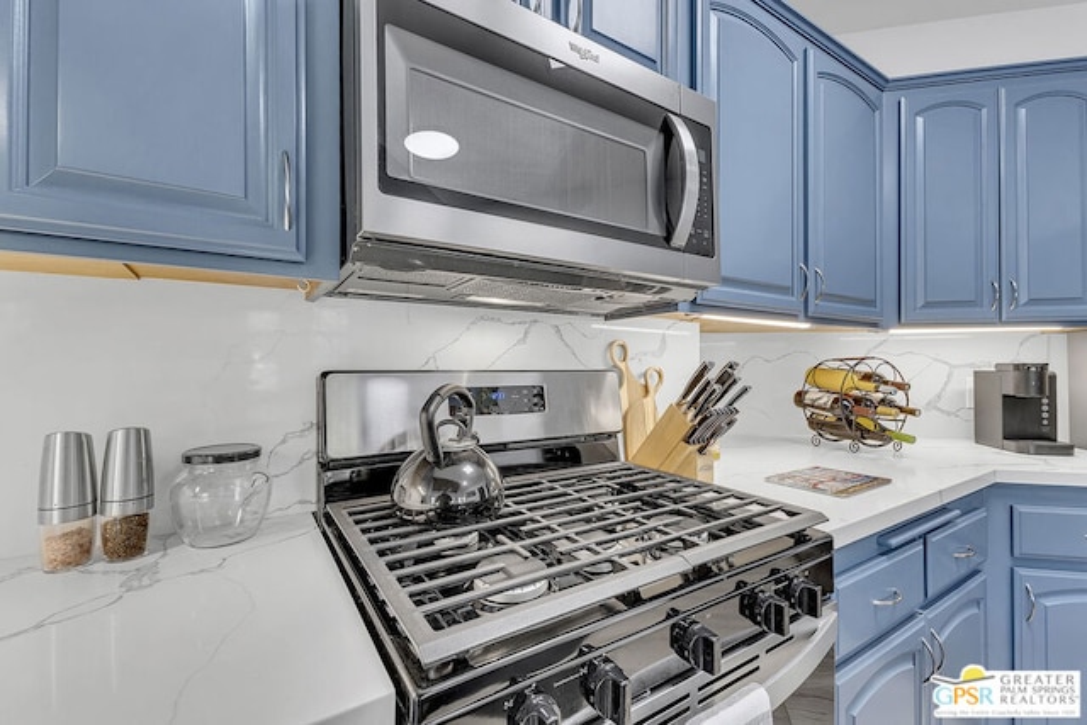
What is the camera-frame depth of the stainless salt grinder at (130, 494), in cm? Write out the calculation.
Edges: (126, 426), (126, 560)
Real size parallel to the image plane ≈ 20.8 cm
Size in pixels = 560 - 426 = 134 px
Focal length ≈ 490 px
Distance from the camera = focal length * real size / size in pixels = 490 * 20.8 / 134 = 76.1 cm
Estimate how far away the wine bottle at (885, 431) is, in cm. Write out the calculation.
Edges: (854, 419), (915, 441)
Real size parallel to the image plane ≈ 23.6 cm
Size in pixels = sqrt((915 - 854)^2 + (441 - 419)^2) = 65 px
Distance from the camera = focal length * real size / size in pixels = 490 * 23.6 / 65 = 177.9 cm
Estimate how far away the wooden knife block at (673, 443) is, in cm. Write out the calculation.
Edges: (628, 458), (713, 479)
Real size parallel to the image plane ≈ 22.5 cm
Size in pixels = sqrt((713 - 628)^2 + (479 - 458)^2) = 88 px
Distance from the camera = focal length * real size / size in pixels = 490 * 22.5 / 88 = 125.3 cm
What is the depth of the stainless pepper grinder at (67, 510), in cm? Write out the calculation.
Edges: (67, 431), (67, 570)
Real size parallel to the image plane ≈ 20.4 cm
Size in pixels = 570 - 431 = 139 px
Distance from the camera = focal length * real size / size in pixels = 490 * 20.4 / 139 = 71.9 cm
